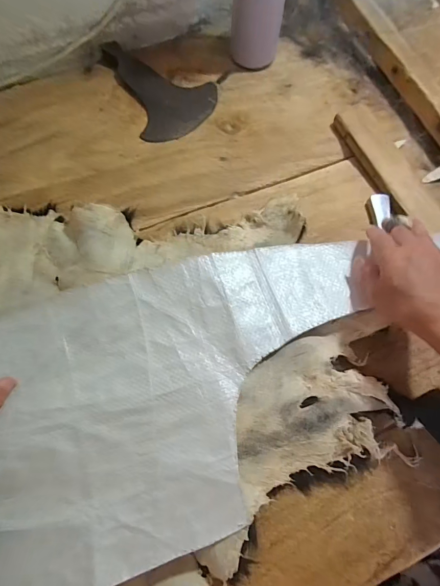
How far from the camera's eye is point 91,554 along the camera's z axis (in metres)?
0.256

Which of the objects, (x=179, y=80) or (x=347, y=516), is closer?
(x=347, y=516)

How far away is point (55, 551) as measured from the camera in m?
0.262

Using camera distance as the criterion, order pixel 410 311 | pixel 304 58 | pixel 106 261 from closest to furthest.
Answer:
pixel 410 311 → pixel 106 261 → pixel 304 58

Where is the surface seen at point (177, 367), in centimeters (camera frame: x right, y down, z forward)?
(-4.2, 7.6, 33.0)

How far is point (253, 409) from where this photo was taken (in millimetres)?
317

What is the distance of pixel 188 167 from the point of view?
0.452 metres

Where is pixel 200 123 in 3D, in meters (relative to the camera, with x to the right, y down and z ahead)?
(-0.026, -0.217, 0.475)

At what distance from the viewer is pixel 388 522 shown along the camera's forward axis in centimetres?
29.6

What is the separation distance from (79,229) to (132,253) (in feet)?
0.193

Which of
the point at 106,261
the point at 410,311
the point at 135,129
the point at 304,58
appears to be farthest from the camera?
the point at 304,58

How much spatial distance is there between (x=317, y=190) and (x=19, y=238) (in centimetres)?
35.5

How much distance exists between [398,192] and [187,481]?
0.401 metres

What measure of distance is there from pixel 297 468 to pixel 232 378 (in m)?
0.106

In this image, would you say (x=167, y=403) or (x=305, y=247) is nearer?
(x=167, y=403)

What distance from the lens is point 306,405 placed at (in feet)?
1.047

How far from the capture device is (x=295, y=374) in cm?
33.1

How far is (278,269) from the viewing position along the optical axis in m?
0.376

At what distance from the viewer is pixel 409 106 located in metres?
0.474

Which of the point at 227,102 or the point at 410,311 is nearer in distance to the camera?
the point at 410,311

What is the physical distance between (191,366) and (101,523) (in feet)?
0.519

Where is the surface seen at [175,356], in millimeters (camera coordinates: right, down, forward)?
(-45, 66, 335)

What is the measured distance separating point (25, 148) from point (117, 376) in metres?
0.327
